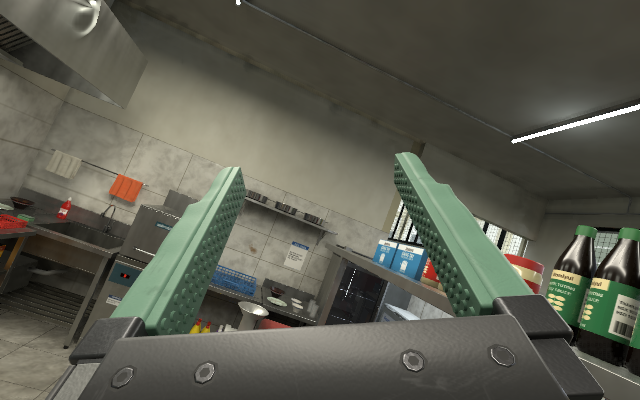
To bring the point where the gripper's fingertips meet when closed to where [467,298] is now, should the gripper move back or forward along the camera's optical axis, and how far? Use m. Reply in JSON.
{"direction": "back", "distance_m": 0.085}

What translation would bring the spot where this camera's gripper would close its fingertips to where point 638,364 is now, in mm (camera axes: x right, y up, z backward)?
(460, -251, -280)

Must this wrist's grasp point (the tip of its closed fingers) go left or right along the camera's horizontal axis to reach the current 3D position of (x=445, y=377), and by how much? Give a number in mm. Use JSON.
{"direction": "right", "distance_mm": 22}

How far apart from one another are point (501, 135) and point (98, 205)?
4207 millimetres

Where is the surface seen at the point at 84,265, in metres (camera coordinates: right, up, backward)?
(-1.998, -0.556, -2.634)

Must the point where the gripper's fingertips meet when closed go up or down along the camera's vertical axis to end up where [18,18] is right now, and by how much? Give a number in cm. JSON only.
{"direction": "up", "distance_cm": 79.8}

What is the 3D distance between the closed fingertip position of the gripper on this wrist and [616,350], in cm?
62.9

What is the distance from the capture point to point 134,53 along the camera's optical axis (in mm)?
2350

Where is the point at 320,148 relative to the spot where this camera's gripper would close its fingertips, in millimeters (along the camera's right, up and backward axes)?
(7, 612, -3605)

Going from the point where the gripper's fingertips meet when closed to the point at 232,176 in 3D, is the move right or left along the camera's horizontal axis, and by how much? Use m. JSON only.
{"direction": "left", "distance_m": 0.043}

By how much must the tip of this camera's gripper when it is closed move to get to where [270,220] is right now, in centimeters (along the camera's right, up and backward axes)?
(-57.6, -25.3, -344.9)

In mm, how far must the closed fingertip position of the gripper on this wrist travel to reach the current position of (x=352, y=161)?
3730

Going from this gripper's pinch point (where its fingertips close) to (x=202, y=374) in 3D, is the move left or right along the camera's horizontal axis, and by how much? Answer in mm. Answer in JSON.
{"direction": "left", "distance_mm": 20}

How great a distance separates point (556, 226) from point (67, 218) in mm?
5678

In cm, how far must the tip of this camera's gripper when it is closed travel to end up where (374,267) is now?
90.5

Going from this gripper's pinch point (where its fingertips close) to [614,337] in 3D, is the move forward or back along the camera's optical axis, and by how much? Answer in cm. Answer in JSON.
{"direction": "forward", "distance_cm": 33.0}

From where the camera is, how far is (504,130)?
9.797 ft

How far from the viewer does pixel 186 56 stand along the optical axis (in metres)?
3.508

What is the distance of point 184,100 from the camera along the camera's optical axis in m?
3.487
